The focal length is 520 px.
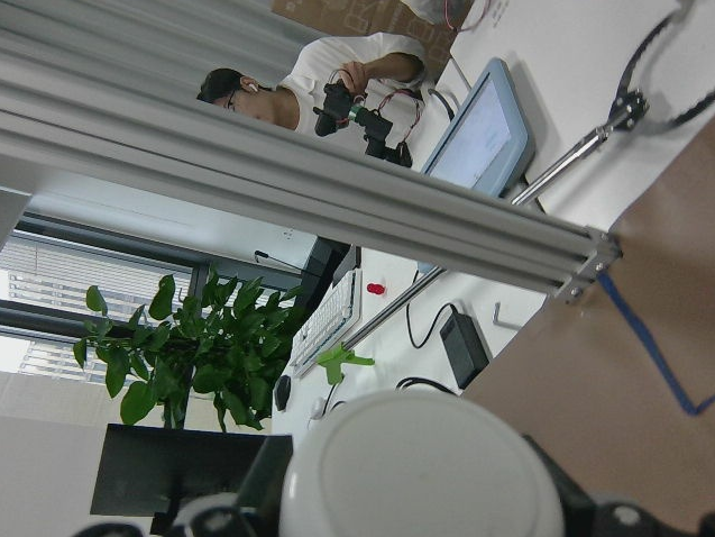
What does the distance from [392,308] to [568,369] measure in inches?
16.12

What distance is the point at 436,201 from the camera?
377mm

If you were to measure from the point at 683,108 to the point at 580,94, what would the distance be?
0.160 meters

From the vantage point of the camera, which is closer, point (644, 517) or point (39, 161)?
point (644, 517)

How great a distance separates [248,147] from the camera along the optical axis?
13.11 inches

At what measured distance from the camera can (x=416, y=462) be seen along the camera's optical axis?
121mm

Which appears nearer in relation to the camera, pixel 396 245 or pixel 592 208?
pixel 396 245

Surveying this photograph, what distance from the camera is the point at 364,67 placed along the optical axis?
1.146m

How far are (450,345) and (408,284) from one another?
0.254m

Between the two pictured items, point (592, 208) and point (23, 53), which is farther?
point (592, 208)

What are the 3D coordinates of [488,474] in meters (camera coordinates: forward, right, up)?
(0.119, 0.030, -0.047)

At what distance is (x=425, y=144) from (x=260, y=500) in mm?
986

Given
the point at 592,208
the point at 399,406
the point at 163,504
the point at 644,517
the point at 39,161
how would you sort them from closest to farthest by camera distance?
the point at 644,517 < the point at 399,406 < the point at 39,161 < the point at 592,208 < the point at 163,504

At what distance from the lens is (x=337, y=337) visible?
4.049 ft

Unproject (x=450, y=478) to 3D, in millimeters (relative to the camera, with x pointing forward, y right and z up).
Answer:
(118, 21, -47)

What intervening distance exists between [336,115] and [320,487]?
1033 millimetres

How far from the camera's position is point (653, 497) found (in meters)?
0.364

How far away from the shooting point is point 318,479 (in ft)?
0.377

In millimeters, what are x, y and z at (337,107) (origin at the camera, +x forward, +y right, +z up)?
(1079, -42, 333)

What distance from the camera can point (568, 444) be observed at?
1.462 ft

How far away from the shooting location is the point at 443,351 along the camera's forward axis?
80.7cm

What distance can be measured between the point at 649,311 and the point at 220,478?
2.887 feet

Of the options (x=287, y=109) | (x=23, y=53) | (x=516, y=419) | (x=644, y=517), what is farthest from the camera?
(x=287, y=109)
